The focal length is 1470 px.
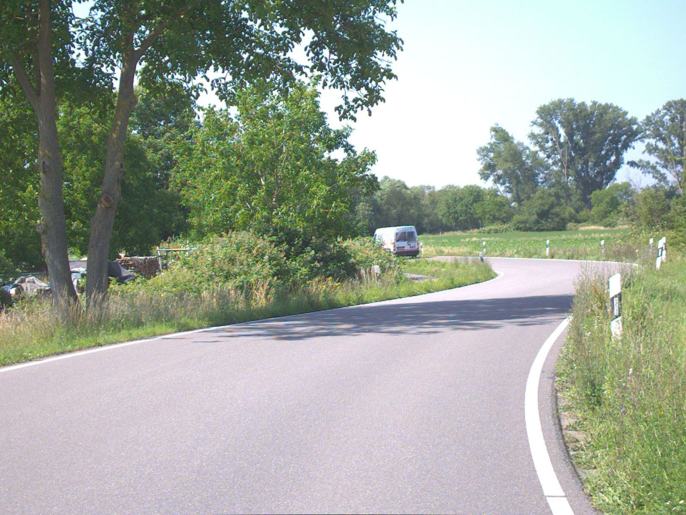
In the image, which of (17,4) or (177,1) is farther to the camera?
(177,1)

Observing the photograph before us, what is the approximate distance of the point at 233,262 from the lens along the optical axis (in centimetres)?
4500

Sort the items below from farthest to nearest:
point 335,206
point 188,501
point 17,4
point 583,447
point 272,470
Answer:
point 335,206, point 17,4, point 583,447, point 272,470, point 188,501

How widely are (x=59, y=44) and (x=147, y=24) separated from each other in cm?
180

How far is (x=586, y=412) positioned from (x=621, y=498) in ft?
14.2

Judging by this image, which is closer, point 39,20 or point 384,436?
point 384,436

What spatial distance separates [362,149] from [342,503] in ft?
159

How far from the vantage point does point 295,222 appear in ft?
168

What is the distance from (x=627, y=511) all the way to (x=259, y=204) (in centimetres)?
4938

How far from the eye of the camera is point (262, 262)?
46.6 meters

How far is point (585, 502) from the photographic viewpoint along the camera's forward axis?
8.51 m

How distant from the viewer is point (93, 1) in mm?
31029

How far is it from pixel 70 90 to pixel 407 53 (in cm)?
678

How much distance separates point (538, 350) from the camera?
18361mm

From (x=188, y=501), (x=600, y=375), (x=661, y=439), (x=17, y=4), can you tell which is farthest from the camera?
(x=17, y=4)

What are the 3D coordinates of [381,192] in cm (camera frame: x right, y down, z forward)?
(151, -255, 5751)

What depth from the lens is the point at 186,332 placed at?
22.6 m

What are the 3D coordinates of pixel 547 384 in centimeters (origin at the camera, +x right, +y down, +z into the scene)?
(203, 126, 1464)

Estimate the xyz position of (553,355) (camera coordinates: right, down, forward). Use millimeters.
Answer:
(2535, 1174, 17717)

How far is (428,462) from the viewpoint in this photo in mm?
9813

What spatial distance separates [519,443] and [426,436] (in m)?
0.73

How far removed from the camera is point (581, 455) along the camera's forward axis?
10.6m
